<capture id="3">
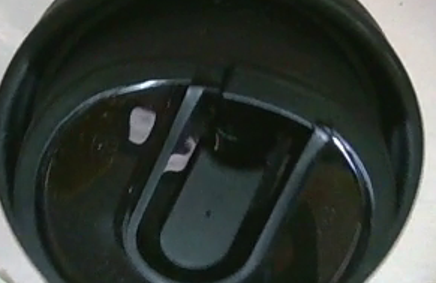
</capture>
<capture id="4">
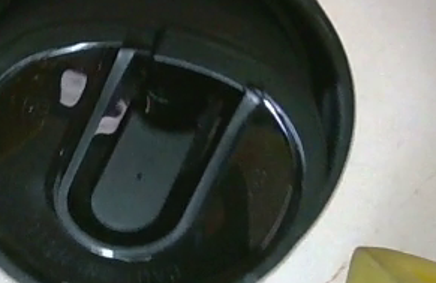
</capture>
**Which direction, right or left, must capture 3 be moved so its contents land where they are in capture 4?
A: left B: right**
A

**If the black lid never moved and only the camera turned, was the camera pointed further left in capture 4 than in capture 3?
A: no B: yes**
A

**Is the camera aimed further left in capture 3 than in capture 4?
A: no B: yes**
B

